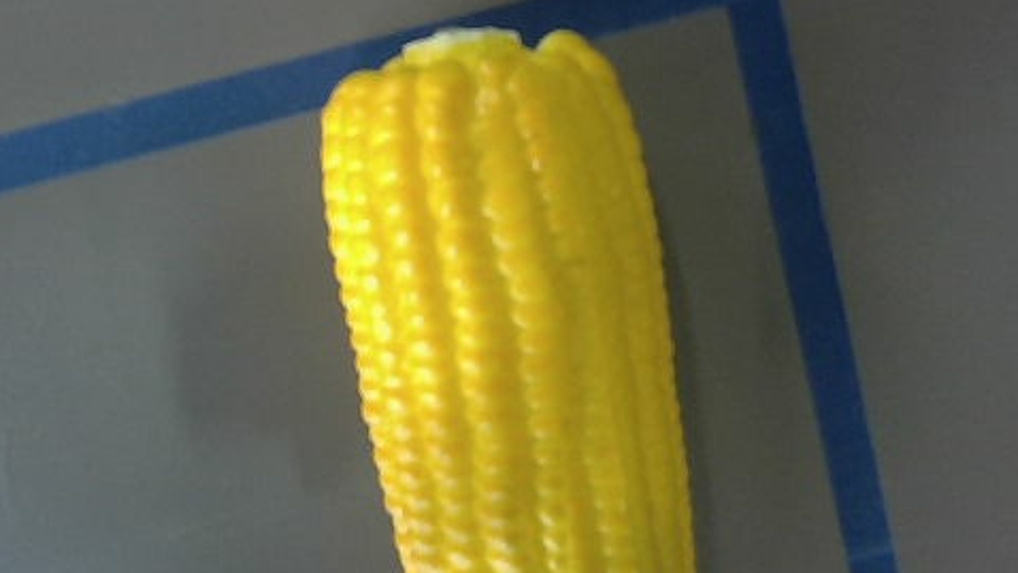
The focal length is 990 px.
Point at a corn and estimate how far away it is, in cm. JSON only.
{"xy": [493, 222], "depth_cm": 13.9}
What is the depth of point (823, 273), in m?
0.19
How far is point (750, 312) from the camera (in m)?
0.19
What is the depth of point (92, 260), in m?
0.18
